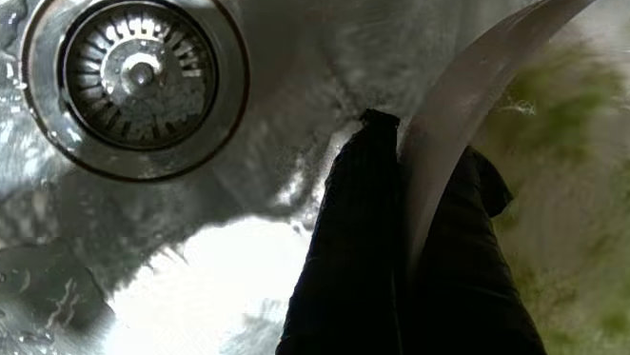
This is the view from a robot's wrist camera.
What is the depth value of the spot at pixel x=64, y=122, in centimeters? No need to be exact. 33
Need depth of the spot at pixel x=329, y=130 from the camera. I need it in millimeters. 345
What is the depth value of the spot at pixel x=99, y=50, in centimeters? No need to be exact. 33
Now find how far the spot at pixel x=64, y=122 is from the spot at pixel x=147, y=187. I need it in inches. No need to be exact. 2
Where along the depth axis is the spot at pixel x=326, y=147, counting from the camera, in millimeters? 349
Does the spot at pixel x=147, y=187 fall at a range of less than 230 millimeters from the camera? no
